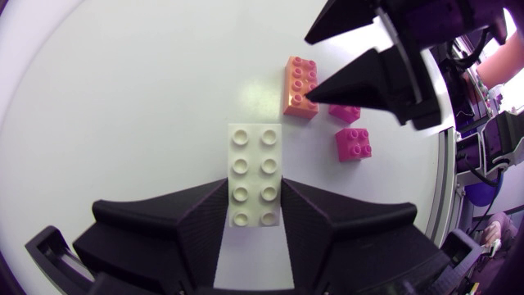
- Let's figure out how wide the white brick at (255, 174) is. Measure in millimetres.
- 32mm
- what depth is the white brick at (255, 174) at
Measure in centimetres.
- 10.9cm
